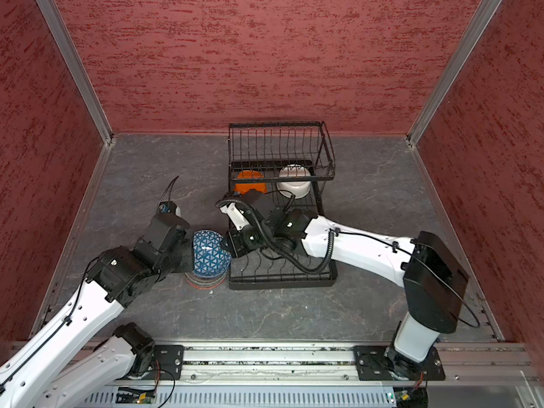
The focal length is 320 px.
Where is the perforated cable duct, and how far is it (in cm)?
(379, 395), 71.7 cm
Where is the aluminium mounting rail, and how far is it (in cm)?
(204, 363), 76.3 cm
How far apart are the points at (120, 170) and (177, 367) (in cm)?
65.8
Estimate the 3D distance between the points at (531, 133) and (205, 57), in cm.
88.7
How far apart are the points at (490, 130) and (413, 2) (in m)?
0.412
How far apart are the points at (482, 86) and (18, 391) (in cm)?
120.5
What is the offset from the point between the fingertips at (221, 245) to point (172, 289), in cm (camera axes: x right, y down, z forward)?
-13.6, 13.4, 5.4
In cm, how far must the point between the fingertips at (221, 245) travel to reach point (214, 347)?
24.6
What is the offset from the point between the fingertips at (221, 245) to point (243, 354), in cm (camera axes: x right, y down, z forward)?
5.6, 25.2, -4.1
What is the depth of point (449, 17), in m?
0.928
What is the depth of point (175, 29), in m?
0.945
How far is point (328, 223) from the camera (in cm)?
57.9
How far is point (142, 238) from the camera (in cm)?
55.5
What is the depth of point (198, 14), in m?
0.907
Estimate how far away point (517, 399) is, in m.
0.721
